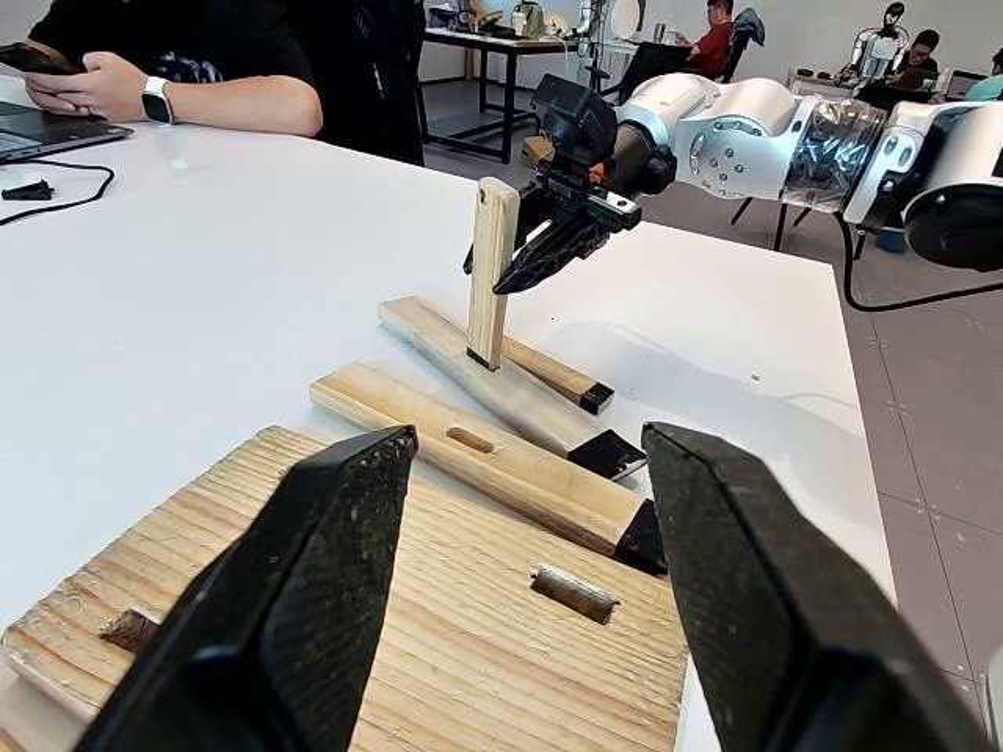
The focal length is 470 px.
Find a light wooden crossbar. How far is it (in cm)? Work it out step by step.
Position in the image: (491, 267)
Endpoints: (481, 364), (500, 181)
Apparent span = √((500 − 481)² + (364 − 181)²) = 184 px
True span ≈ 11.6 cm
Depth = focal length × true span ÷ apparent span = 470 × 11.6 ÷ 184 = 29.6 cm
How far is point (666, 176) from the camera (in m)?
0.324
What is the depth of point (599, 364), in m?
0.368
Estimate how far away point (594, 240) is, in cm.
31.6
